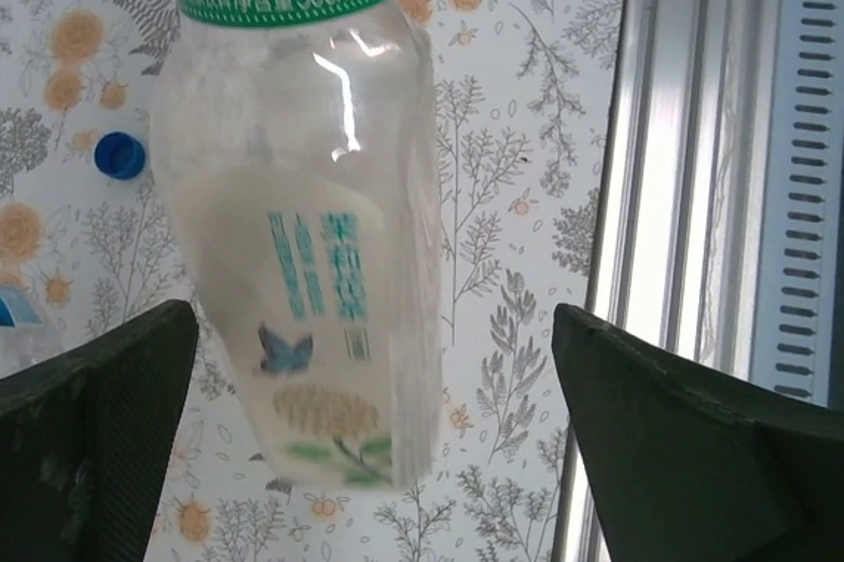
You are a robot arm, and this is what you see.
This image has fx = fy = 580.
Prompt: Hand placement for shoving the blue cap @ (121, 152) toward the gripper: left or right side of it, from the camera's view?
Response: left

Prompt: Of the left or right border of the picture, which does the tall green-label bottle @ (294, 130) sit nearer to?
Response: left

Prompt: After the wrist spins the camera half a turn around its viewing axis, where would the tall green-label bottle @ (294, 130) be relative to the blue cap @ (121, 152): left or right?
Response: left

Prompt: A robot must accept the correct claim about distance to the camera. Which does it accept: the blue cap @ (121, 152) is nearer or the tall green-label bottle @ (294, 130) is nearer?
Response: the tall green-label bottle is nearer

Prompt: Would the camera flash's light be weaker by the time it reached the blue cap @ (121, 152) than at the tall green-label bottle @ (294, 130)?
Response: yes

